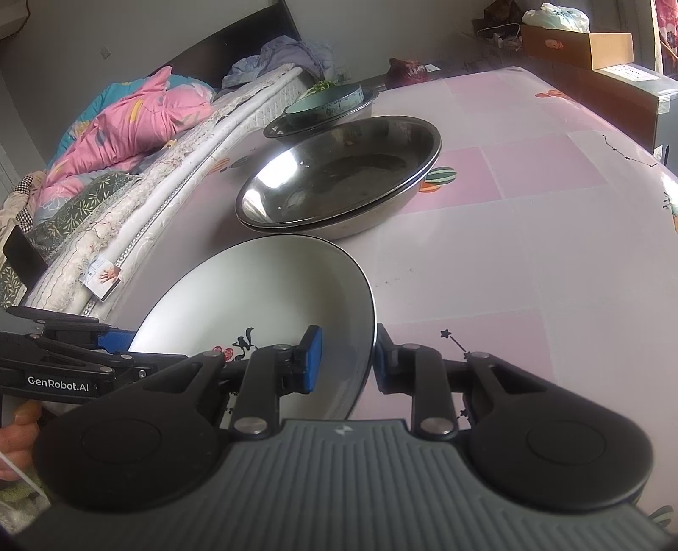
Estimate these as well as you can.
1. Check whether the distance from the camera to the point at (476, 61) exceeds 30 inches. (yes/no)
yes
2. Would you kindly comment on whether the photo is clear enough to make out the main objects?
Yes, the main objects are reasonably sharp and easy to make out.
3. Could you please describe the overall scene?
A black gripper is holding the rim of a white dish with a printed design over a table with a pink covering. Shiny metal basins and a greenish bowl sit further back on the table. A bed with colourful bedding is on the left, and cardboard boxes are at the back right.
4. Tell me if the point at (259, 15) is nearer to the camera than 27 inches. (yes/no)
no
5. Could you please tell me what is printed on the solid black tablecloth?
The tablecloth is actually pink, not black.
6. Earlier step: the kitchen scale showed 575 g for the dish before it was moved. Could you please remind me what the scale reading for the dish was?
It was 575 g.
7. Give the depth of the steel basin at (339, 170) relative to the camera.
13.0 inches
